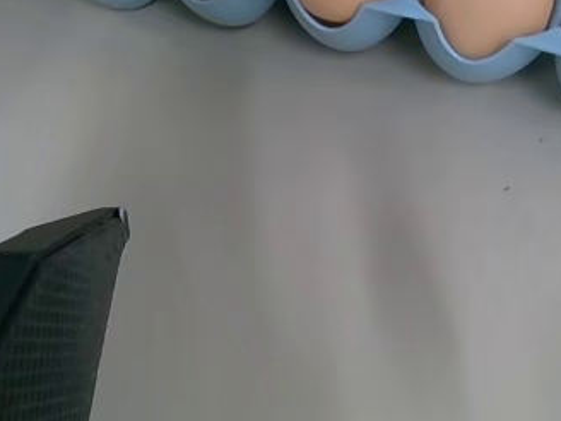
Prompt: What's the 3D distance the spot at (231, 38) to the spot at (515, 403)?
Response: 159 millimeters

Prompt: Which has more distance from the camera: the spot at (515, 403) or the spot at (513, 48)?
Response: the spot at (513, 48)

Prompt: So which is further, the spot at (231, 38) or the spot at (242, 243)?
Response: the spot at (231, 38)

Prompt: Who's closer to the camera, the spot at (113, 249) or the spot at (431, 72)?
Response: the spot at (113, 249)

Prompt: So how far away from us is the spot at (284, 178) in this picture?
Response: 200 millimeters

